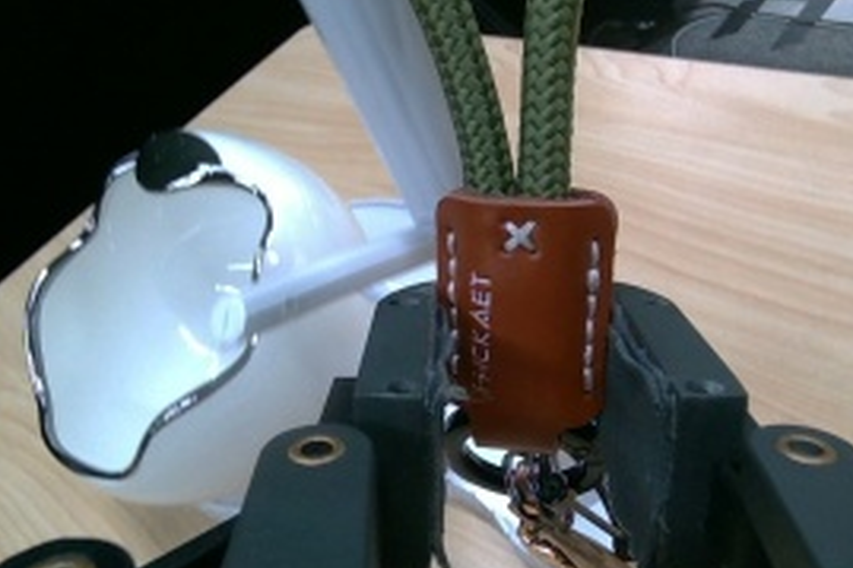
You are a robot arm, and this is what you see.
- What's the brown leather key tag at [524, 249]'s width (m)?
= 0.019
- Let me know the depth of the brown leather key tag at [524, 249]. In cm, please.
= 8.3
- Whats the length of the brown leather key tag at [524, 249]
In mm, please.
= 32
